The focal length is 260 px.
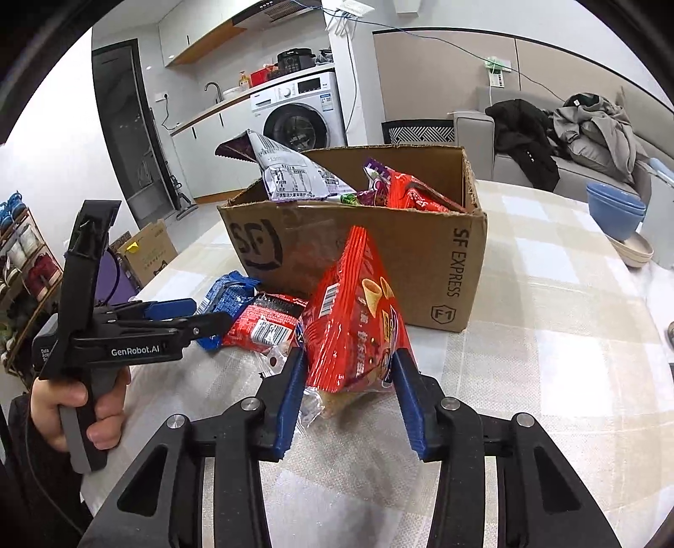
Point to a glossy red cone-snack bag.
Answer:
[354,321]

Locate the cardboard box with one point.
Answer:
[418,260]

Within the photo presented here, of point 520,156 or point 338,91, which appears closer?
point 520,156

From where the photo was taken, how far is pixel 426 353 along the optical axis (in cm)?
17.8

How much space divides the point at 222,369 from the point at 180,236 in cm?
211.9

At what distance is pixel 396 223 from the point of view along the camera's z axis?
13.9 cm

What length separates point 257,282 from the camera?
22.6cm

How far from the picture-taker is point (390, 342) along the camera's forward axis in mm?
108

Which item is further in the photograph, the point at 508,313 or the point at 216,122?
the point at 216,122

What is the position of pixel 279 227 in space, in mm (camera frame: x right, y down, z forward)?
(-49, -45, 174)

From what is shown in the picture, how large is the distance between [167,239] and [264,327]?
4.956 feet

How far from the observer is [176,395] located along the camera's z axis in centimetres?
17.4

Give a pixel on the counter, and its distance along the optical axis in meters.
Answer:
(548,337), 0.164 meters

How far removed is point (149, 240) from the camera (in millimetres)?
1122

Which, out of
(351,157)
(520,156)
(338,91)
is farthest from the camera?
(338,91)

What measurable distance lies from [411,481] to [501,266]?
0.716 feet

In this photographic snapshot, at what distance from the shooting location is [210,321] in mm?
174

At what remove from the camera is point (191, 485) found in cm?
4.5

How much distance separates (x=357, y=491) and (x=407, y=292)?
0.132 meters

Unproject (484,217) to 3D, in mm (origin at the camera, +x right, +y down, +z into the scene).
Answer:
(71, -39, 119)
